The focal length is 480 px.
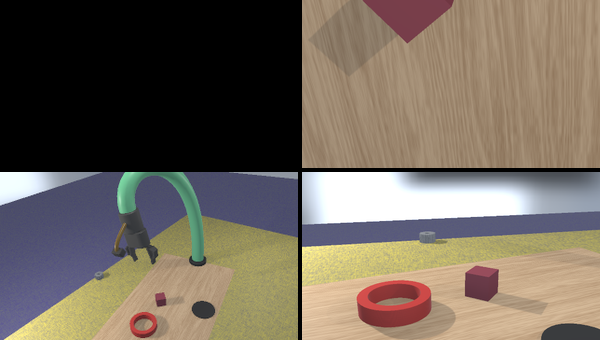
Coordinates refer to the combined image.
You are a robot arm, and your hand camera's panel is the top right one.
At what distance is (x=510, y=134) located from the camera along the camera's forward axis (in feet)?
1.27

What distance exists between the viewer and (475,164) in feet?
1.34

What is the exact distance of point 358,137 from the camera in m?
0.41

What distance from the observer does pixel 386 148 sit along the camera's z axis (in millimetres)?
415

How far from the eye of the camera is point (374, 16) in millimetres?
345

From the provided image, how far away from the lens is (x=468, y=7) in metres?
0.33
